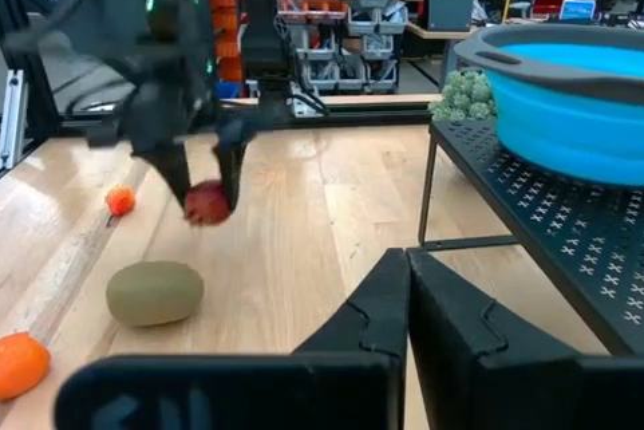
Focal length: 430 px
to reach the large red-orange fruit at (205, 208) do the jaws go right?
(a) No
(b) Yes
(a) No
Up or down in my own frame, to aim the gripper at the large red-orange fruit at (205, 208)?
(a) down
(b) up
(a) down
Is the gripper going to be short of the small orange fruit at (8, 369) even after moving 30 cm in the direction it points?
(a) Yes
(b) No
(b) No
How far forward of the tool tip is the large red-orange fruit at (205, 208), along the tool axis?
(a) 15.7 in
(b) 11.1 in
(b) 11.1 in
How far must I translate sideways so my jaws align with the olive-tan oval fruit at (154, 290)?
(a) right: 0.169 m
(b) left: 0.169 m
(b) left: 0.169 m
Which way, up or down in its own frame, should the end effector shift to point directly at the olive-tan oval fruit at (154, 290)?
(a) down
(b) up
(a) down
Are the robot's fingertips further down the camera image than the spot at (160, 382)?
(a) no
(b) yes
(a) no
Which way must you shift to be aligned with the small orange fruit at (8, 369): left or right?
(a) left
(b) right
(a) left
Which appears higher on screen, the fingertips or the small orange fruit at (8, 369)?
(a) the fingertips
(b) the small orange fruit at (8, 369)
(a) the fingertips
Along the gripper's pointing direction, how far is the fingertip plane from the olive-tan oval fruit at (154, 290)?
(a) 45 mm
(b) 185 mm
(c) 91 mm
(b) 185 mm
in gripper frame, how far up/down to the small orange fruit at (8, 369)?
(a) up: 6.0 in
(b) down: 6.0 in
(b) down: 6.0 in
